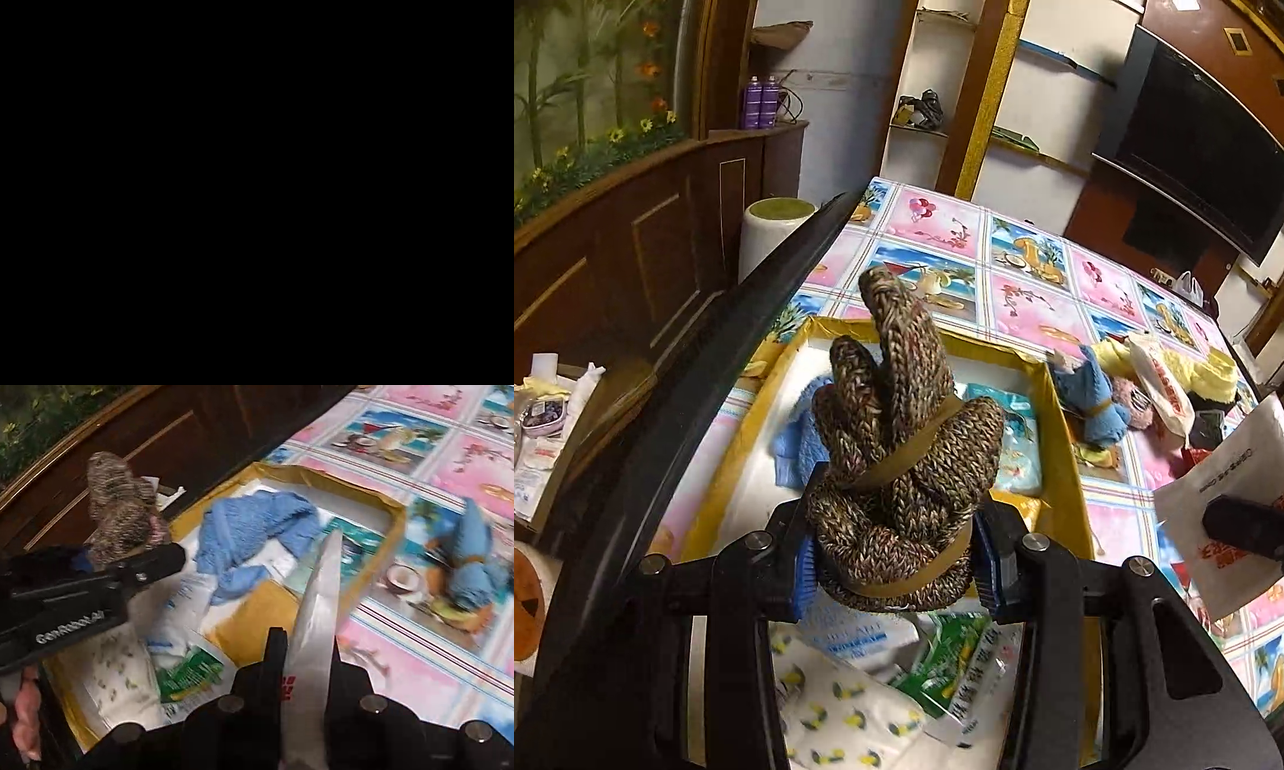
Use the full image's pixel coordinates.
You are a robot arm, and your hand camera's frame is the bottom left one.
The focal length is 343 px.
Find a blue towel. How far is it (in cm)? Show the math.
Pixel: (250, 523)
Edge pixels: (197, 570), (305, 498)
Size in the image = sqrt((305 - 197)**2 + (570 - 498)**2) = 130 px
Actual size ~ 11.4 cm
Depth = focal length * actual size / size in the image = 343 * 11.4 / 130 = 30.1 cm
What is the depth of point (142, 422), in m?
0.88
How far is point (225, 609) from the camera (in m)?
0.28
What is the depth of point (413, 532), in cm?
30.1
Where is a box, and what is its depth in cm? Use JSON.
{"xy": [377, 506], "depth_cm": 28.5}
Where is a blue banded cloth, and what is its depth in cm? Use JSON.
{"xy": [472, 562], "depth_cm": 23.1}
